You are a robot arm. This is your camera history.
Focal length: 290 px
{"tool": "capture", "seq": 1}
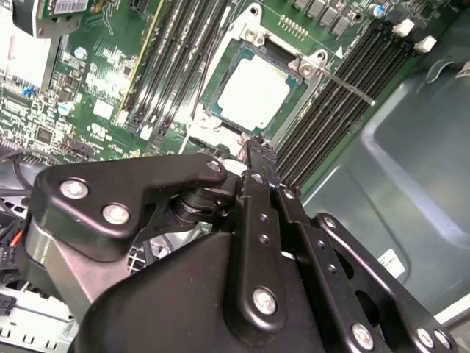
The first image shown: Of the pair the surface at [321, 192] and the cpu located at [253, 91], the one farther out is the surface at [321, 192].
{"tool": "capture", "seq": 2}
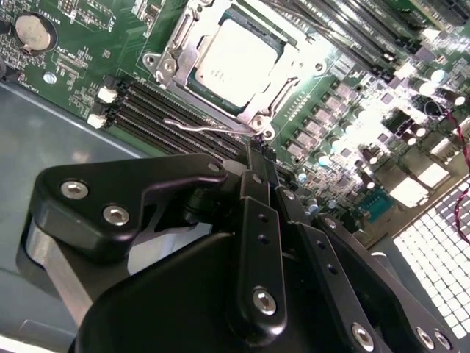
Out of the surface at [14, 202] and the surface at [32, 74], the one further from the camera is the surface at [14, 202].
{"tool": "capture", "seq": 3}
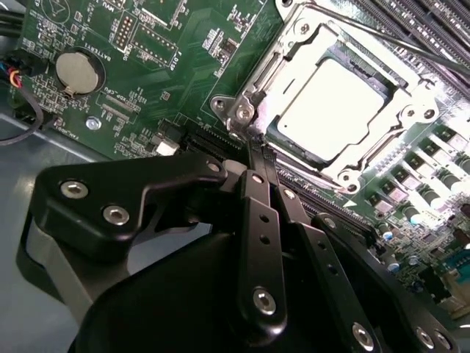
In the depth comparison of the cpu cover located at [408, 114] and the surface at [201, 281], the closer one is the surface at [201, 281].
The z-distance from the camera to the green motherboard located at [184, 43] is 13.6 cm.
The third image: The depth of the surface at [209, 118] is 15.5 cm.
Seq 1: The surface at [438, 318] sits 12.0 cm from the camera.
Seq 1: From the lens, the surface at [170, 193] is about 9.8 cm away.
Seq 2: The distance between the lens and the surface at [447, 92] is 19.5 cm.
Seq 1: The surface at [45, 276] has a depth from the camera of 7.2 cm.
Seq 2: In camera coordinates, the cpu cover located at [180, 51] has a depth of 17.9 cm.
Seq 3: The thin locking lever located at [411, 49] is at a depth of 13.3 cm.
